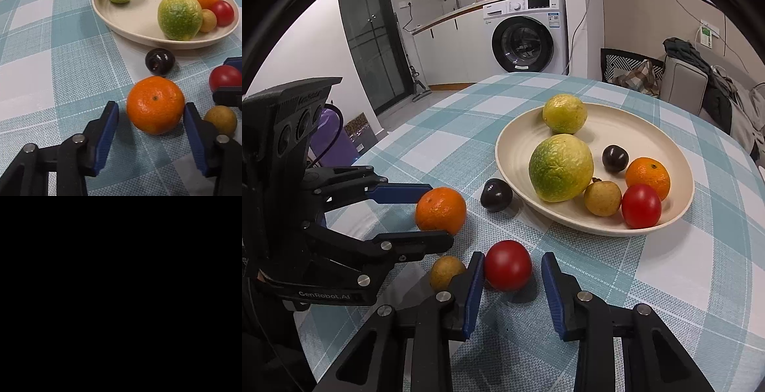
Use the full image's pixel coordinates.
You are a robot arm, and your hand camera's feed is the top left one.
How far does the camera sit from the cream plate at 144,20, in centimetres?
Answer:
23.1
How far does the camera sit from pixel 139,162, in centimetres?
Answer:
14.5
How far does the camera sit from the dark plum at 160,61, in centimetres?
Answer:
16.8
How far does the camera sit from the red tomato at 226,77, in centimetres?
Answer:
13.9
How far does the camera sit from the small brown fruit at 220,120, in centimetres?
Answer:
12.8
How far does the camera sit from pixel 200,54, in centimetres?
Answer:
19.7
